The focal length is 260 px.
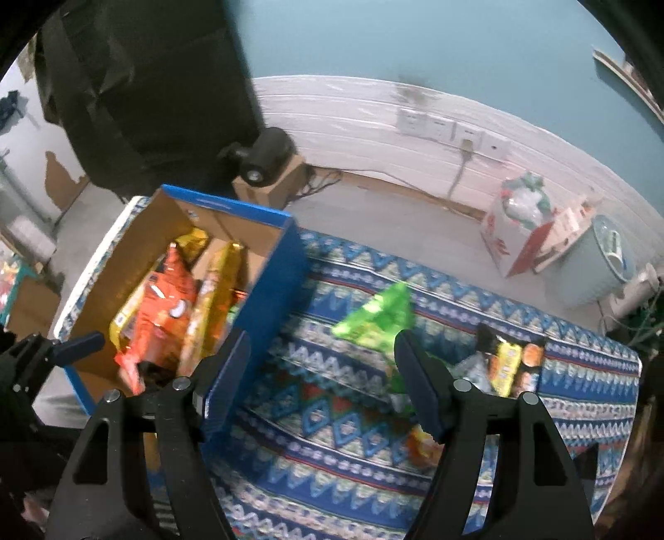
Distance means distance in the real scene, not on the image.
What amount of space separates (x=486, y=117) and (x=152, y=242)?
0.749 metres

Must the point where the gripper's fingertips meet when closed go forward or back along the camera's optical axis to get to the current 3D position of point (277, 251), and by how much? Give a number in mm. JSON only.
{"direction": "forward", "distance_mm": 78}

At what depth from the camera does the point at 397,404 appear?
21.0 cm

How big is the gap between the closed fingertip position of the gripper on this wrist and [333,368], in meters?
0.129

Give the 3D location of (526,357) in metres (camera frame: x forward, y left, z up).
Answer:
(0.191, -0.208, -0.089)

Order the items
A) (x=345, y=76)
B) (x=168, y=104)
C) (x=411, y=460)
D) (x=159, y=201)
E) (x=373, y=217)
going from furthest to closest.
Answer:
(x=373, y=217) > (x=345, y=76) > (x=168, y=104) > (x=159, y=201) > (x=411, y=460)

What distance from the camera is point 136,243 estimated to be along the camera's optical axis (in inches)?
11.15

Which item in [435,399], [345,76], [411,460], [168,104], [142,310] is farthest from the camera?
[345,76]

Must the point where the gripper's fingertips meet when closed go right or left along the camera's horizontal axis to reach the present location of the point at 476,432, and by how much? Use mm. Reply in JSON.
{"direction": "right", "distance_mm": 41}

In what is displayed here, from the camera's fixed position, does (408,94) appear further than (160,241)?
Yes

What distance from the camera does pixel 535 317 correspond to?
0.225 meters

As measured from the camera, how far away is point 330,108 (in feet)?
2.102

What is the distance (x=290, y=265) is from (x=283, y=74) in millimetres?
670

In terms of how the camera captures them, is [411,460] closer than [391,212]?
Yes

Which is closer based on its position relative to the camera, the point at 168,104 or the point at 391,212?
the point at 168,104

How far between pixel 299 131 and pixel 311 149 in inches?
3.10

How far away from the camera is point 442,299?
259 mm

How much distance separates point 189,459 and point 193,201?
0.288 metres

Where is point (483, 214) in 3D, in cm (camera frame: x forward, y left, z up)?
(70.1, -52.1, 18.4)

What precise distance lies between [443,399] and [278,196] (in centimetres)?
79.5

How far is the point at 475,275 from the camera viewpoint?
63.9 cm

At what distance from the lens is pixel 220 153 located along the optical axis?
0.688 meters

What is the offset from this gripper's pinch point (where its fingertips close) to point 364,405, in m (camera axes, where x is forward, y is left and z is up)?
(0.096, -0.039, -0.096)

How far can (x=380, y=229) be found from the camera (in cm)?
75.2

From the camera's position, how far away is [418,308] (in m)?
0.262

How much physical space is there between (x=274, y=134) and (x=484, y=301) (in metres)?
0.779

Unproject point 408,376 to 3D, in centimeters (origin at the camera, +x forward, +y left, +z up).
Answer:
(8.9, -3.3, -4.1)
